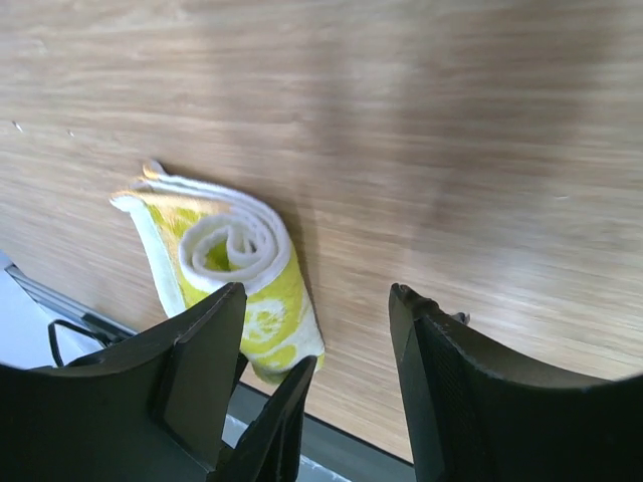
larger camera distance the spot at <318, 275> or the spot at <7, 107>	the spot at <7, 107>
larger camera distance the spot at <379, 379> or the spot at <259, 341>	the spot at <379, 379>
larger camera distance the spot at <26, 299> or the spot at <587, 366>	the spot at <26, 299>
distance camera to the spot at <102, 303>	46.7 cm
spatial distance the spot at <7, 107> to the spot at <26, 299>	54.5 cm
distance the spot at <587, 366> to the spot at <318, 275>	12.2 cm
